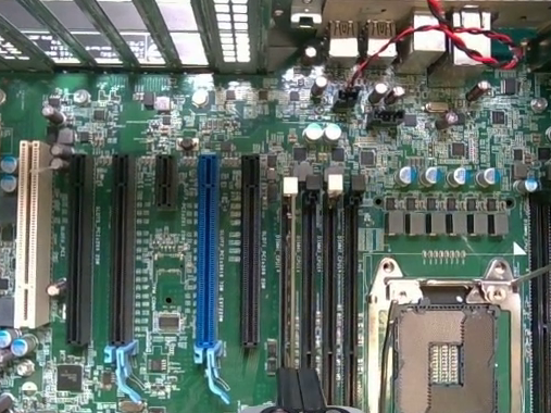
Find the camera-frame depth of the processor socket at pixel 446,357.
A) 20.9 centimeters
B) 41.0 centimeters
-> A) 20.9 centimeters
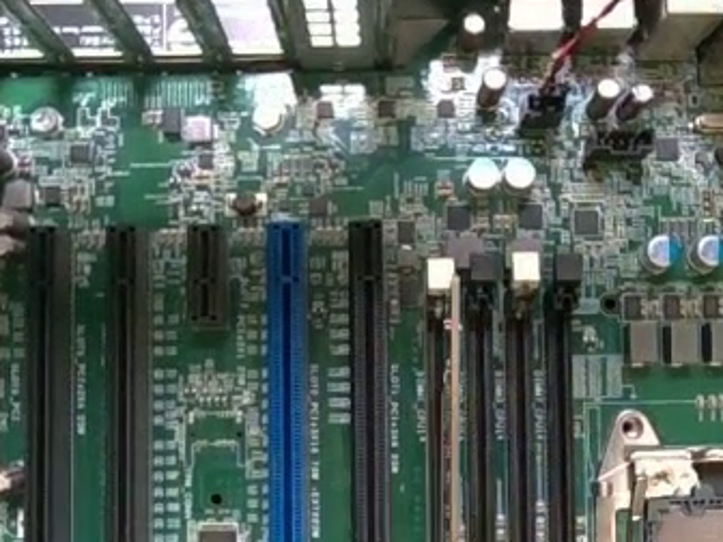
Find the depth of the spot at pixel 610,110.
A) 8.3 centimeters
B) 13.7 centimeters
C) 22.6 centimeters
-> C) 22.6 centimeters
